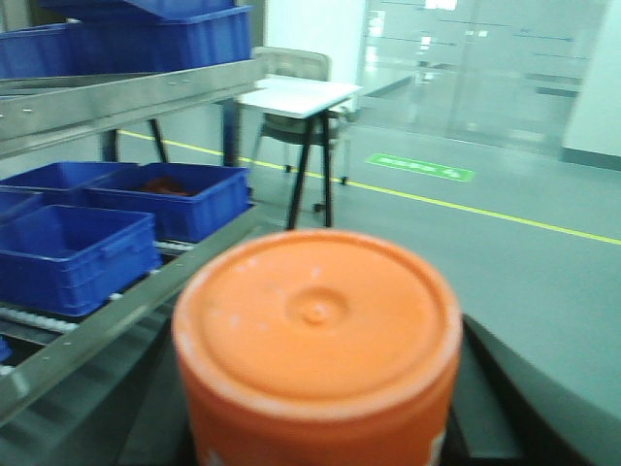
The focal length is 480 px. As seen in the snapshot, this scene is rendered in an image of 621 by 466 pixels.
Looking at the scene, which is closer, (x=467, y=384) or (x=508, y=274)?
(x=467, y=384)

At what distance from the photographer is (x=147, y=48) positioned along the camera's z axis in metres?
1.380

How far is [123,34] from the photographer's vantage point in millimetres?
1386

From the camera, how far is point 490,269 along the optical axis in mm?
2923

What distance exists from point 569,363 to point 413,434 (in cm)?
248.1

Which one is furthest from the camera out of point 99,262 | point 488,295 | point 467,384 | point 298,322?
point 488,295

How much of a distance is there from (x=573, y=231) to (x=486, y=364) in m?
3.962

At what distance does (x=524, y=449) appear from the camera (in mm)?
92

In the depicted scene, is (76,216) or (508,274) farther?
(508,274)

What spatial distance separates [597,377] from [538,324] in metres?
0.374

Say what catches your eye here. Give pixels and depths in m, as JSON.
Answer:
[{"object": "orange capacitor", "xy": [315, 330], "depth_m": 0.080}]

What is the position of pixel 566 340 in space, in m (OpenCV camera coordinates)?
(1.236, 0.601, 2.339)

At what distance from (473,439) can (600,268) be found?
136.65 inches

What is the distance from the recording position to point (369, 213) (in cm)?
363.2

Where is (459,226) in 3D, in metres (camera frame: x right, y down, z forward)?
(1.090, 0.078, 3.514)

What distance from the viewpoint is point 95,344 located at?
129.7 centimetres

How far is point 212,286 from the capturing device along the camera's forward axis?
0.089 metres

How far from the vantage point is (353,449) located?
0.273ft
